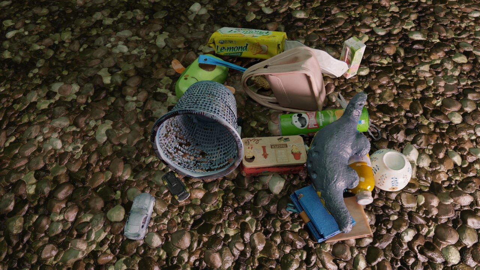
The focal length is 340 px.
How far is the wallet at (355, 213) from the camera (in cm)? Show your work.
Edges: (355, 196), (325, 242)
Actual size ~ 13.3 cm
Size in pixels = sqrt((355 - 325)**2 + (242 - 196)**2) = 55 px
Distance = focal length * actual size / size in pixels = 340 * 13.3 / 55 = 82.2 cm
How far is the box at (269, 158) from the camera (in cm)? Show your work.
Edges: (242, 157), (307, 154)
Actual size ~ 17.0 cm
Size in pixels = sqrt((307 - 242)**2 + (157 - 154)**2) = 65 px
Distance = focal length * actual size / size in pixels = 340 * 17.0 / 65 = 88.9 cm
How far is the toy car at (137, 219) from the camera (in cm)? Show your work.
Edges: (146, 192), (131, 239)
Actual size ~ 12.2 cm
Size in pixels = sqrt((146 - 131)**2 + (239 - 192)**2) = 49 px
Distance = focal length * actual size / size in pixels = 340 * 12.2 / 49 = 84.7 cm
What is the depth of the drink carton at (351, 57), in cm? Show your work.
Edges: (357, 38), (344, 76)
Actual size ~ 12.2 cm
Size in pixels = sqrt((357 - 344)**2 + (76 - 38)**2) = 40 px
Distance = focal length * actual size / size in pixels = 340 * 12.2 / 40 = 103.7 cm
